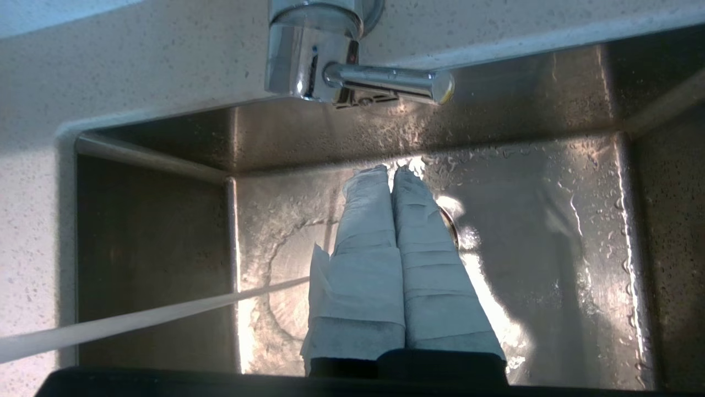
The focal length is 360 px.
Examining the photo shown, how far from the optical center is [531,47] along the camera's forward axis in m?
0.225

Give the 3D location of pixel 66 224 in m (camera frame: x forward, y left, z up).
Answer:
(0.298, 0.241, -0.021)

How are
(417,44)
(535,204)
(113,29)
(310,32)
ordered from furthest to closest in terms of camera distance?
(535,204)
(113,29)
(417,44)
(310,32)

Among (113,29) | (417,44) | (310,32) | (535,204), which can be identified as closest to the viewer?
(310,32)

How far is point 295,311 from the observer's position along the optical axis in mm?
474

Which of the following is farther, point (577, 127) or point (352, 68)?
point (577, 127)

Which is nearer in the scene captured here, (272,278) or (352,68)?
(352,68)

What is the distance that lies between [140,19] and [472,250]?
1.342 feet

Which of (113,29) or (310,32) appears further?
(113,29)

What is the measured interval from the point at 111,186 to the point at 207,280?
162mm

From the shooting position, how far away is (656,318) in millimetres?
359

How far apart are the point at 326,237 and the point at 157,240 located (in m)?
0.198

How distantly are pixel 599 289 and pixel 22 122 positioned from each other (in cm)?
59.6

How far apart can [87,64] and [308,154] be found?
22.6 cm

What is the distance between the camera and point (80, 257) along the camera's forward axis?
302 mm

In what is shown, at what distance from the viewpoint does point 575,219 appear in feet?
1.305

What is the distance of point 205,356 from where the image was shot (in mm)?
432

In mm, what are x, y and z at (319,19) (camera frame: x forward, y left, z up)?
(184, 18, 93)

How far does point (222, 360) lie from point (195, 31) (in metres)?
0.388

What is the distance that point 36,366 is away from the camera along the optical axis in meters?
0.288

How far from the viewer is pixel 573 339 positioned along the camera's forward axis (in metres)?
0.389

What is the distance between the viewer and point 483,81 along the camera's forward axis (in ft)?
0.871

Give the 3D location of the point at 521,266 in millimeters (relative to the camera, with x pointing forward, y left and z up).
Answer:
(411, -193, -78)
